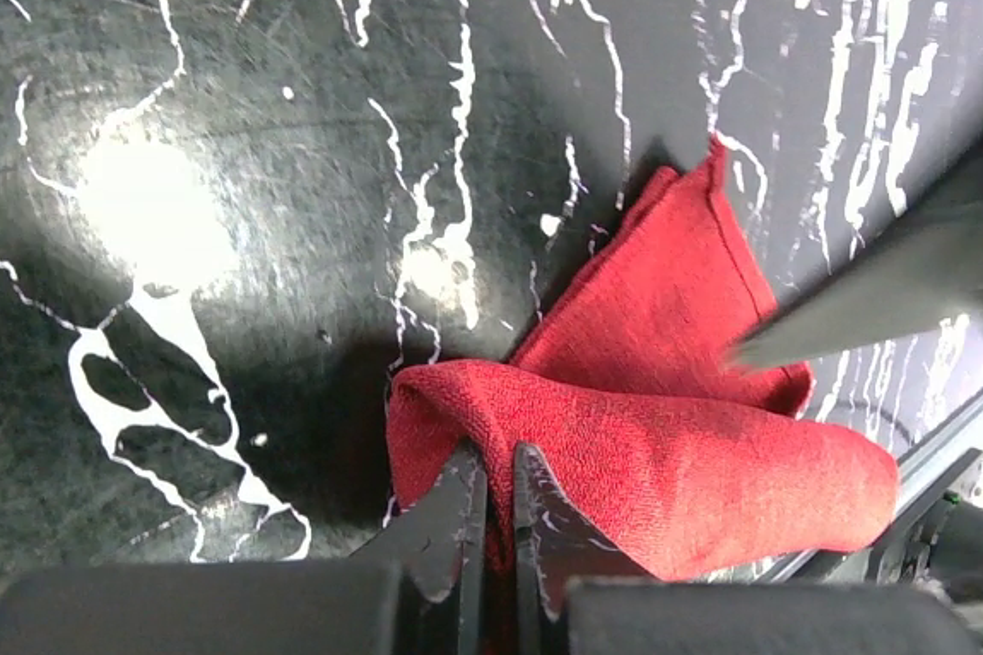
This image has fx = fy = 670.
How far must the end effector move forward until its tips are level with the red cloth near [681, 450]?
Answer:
25 mm.
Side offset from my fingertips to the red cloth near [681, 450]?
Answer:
49 mm to the right.
